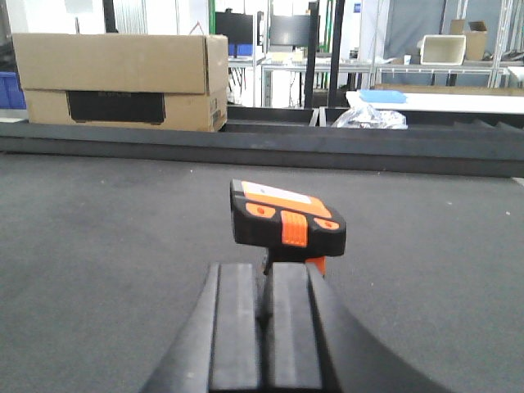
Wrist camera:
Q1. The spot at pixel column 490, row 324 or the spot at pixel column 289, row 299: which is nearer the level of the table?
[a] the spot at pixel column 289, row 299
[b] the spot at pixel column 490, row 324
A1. [b]

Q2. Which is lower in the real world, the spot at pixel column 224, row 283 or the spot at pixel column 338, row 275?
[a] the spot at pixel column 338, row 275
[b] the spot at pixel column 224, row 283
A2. [a]

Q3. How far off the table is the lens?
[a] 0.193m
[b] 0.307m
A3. [b]

